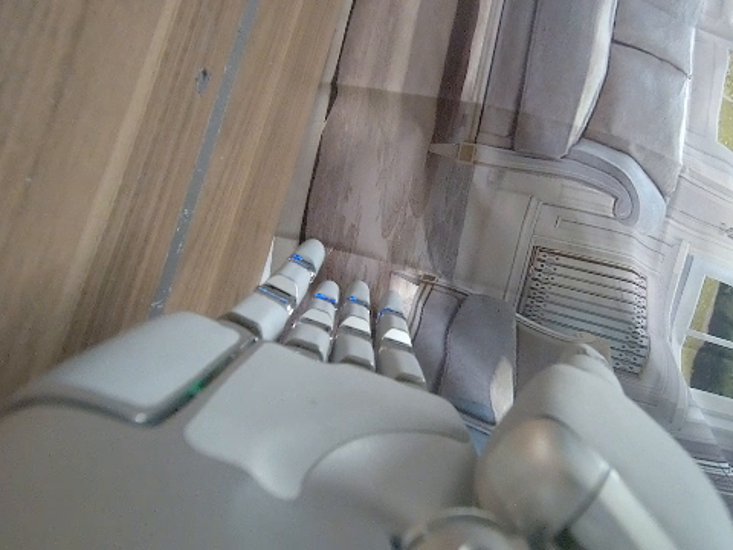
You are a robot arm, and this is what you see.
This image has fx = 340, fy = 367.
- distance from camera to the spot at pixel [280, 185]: 477 mm
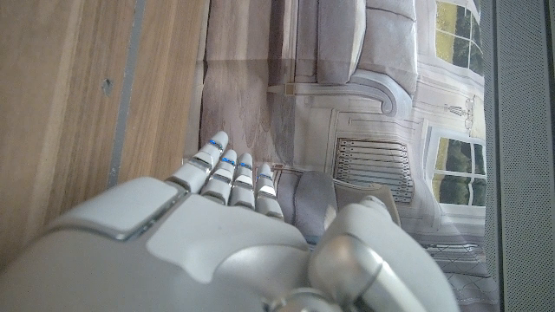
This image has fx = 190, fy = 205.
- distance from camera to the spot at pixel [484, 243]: 549 mm
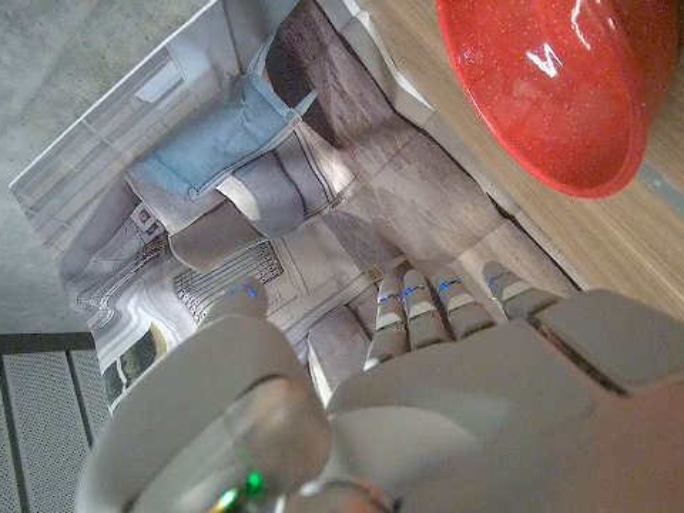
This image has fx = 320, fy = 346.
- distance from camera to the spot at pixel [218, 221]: 709 mm
